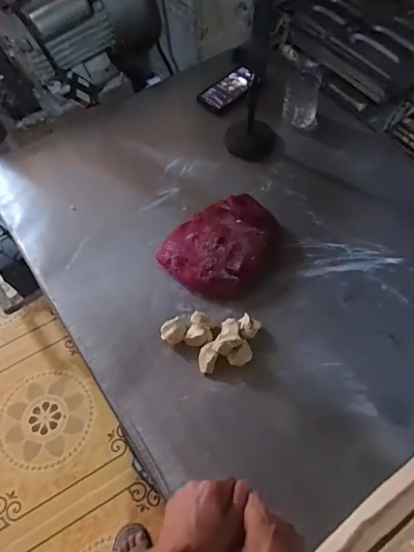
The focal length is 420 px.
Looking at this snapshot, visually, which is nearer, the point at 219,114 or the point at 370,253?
the point at 370,253

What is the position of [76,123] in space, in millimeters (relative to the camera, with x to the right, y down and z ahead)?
(-334, -393, 1075)

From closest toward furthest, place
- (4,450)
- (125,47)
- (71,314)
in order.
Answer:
(71,314)
(125,47)
(4,450)

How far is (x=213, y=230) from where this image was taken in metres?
0.78

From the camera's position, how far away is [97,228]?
2.760 feet

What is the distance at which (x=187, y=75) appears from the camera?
1085 mm

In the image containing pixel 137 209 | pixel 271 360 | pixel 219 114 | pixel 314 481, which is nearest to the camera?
pixel 314 481

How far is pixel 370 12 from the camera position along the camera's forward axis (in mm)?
1079

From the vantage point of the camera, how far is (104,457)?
138.5 centimetres

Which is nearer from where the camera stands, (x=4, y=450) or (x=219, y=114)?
(x=219, y=114)

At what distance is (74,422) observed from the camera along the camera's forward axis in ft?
4.72

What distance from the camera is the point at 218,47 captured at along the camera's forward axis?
1.21 m

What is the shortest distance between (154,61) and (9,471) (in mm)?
1429

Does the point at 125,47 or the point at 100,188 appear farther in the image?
the point at 125,47

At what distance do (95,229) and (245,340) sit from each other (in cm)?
37.9

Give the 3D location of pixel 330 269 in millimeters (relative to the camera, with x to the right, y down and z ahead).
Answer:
(230, -12, 777)

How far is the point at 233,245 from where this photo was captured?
0.77 metres

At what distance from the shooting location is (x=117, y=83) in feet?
3.63

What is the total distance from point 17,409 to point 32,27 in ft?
3.90

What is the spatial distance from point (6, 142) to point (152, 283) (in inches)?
28.11

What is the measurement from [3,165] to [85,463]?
97.2 cm

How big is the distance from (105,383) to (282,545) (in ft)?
1.20

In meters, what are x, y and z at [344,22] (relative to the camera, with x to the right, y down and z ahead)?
(0.334, -0.618, 1.020)
